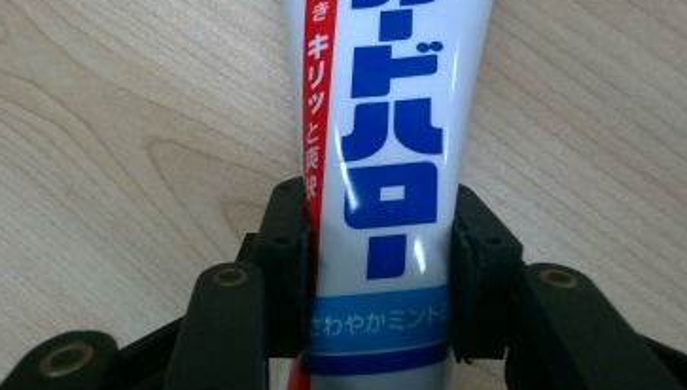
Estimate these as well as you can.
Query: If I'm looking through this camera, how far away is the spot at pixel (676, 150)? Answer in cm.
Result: Close to 11.8 centimeters.
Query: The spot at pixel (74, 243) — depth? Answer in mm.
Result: 115 millimeters.
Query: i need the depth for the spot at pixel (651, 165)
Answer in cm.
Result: I'd say 11.7 centimeters.
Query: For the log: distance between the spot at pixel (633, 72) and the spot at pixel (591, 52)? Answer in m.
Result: 0.013 meters
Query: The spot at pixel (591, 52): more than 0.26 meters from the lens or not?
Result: No
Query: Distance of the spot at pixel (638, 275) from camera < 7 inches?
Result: Yes
